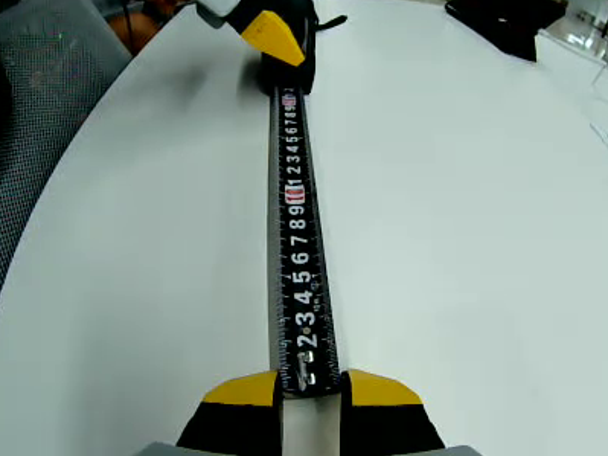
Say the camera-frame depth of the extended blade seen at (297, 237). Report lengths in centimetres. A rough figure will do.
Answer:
16cm
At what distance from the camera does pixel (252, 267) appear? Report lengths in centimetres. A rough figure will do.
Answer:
16cm
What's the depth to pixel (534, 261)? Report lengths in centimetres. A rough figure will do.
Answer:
17cm
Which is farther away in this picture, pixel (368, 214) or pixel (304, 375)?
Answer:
Pixel (368, 214)
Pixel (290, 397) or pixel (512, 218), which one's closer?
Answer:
Pixel (290, 397)
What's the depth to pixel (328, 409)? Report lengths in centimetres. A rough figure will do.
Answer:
12cm
